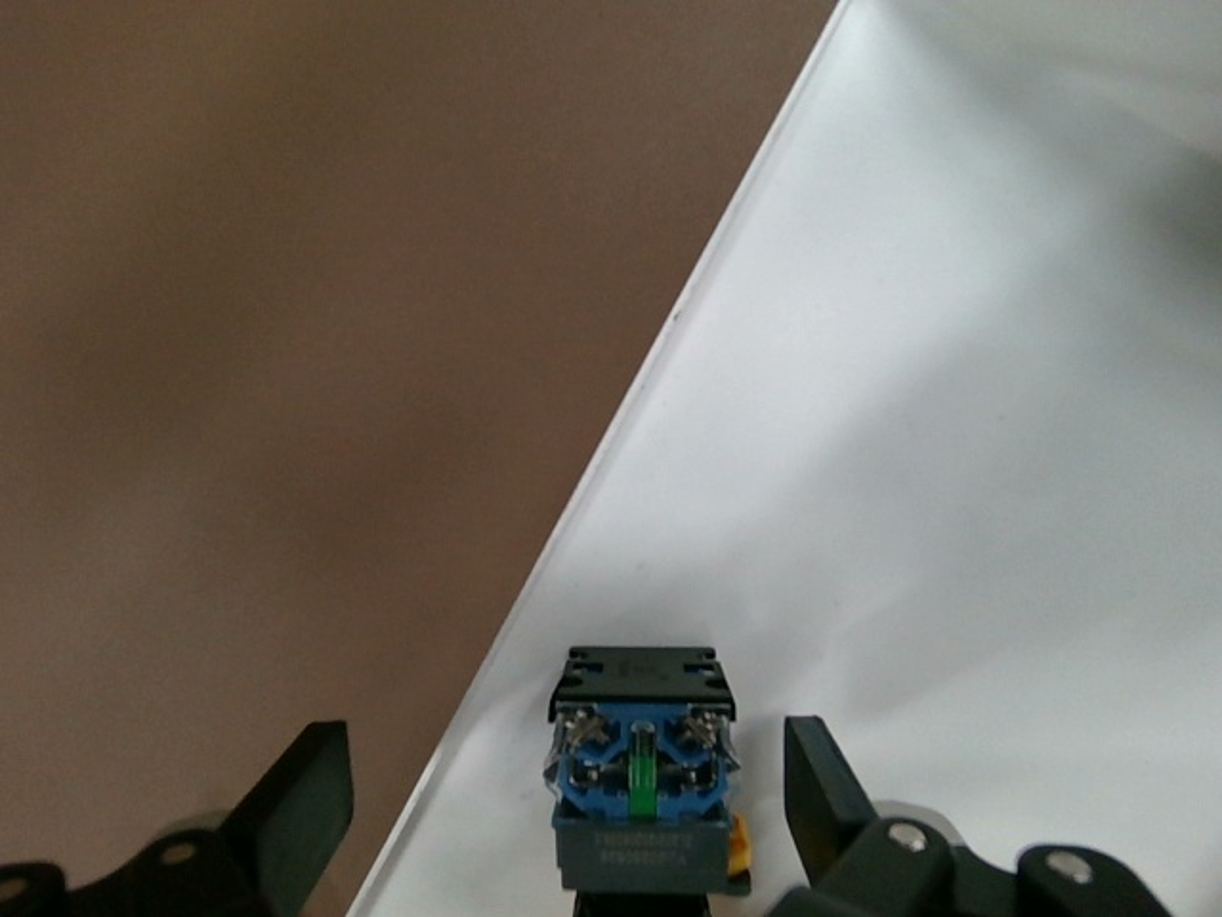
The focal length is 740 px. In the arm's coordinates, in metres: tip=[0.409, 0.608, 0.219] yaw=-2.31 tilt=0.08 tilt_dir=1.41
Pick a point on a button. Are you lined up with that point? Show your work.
Button: at (640, 767)
Spot straight below the gripper: (567, 730)
Gap right in the image ≈ 0.016 m
Gap up in the image ≈ 0.001 m
Image right, in the arm's axes = (cos(yaw), sin(yaw)) = (cos(-2.31), sin(-2.31)) = (-0.674, -0.739)
Image up, in the arm's axes = (-sin(yaw), cos(yaw)) = (0.739, -0.674)
Move = gap right · image right + gap up · image up = 0.016 · (-0.674, -0.739) + 0.001 · (0.739, -0.674) = (-0.010, -0.012) m
New position = tip + move = (0.409, 0.608) + (-0.010, -0.012) = (0.399, 0.596) m
Distance to move = √((-0.010)² + (-0.012)²) = 0.016 m
Lined up (within 0.02 m)? 0.016 < 0.02, so yes
